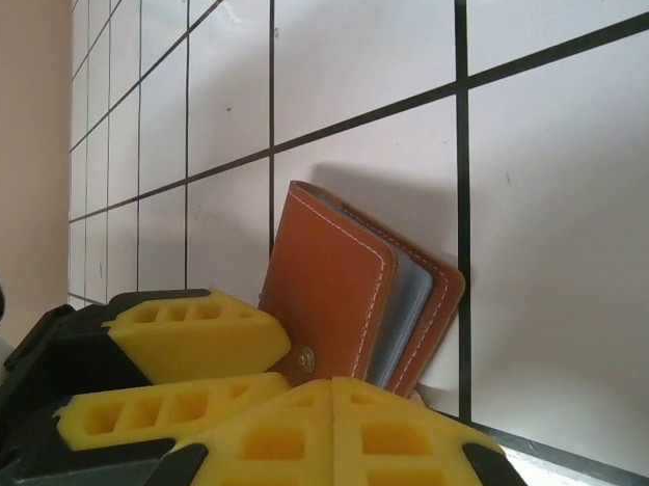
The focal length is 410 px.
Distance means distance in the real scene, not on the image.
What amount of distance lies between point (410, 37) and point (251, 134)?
0.327 feet

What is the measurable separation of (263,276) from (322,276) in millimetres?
73

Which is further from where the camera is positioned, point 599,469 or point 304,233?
point 304,233

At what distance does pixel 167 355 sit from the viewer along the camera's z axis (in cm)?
14.7

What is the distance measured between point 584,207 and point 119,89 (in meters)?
0.421

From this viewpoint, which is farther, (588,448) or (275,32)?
(275,32)

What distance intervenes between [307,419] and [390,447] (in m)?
0.015

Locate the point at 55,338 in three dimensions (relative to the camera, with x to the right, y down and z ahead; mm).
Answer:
(-95, 34, 143)

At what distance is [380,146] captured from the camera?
145 mm

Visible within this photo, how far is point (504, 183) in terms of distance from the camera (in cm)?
11.1

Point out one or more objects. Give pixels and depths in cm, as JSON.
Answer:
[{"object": "card holder", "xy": [331, 276], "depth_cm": 12.9}]

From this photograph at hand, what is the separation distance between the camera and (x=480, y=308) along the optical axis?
11.5 centimetres

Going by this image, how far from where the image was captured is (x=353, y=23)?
15.6cm

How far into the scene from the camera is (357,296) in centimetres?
11.7

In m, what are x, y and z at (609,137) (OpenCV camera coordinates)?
(0.065, -0.024, 0.093)

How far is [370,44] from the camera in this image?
150 millimetres

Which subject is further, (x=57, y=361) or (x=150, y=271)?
(x=150, y=271)

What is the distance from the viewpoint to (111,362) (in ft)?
0.477
